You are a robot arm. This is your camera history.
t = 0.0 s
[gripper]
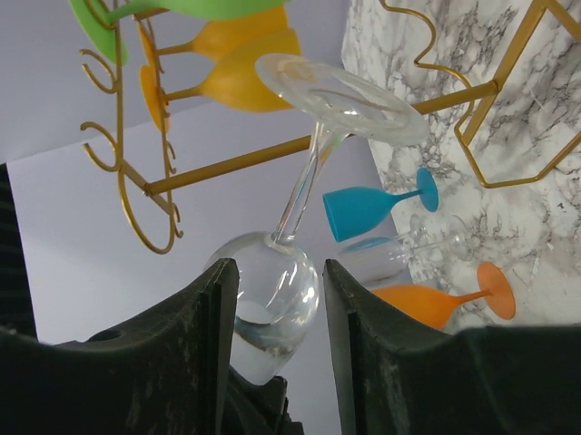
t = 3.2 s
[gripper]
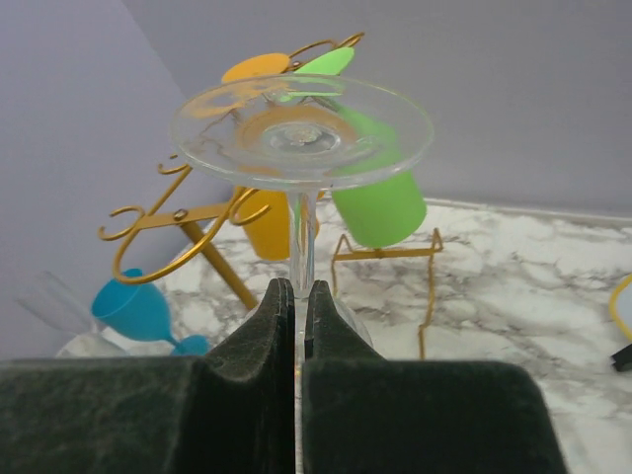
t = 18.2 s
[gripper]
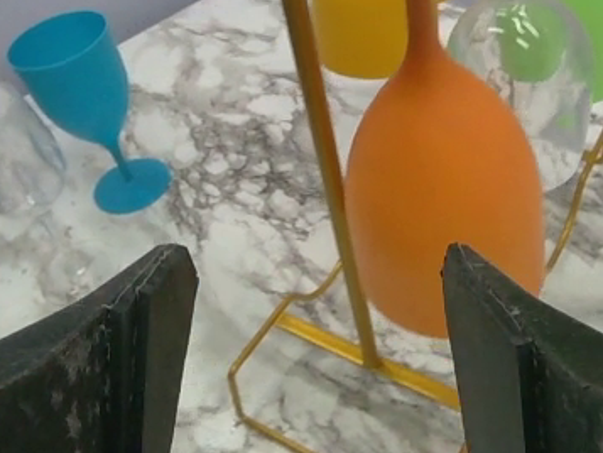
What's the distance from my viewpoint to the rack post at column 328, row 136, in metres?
0.281 m

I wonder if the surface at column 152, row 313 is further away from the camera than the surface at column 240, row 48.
no

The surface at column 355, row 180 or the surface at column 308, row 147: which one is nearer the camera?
the surface at column 355, row 180

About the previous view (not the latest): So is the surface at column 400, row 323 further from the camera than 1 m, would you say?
no

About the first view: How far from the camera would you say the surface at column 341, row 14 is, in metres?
0.755 m

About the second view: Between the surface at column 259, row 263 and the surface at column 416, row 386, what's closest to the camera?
the surface at column 416, row 386

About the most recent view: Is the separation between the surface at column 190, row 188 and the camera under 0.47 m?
no

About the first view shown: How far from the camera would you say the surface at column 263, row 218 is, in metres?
0.882 m

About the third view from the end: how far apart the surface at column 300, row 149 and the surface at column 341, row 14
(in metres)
0.624 m

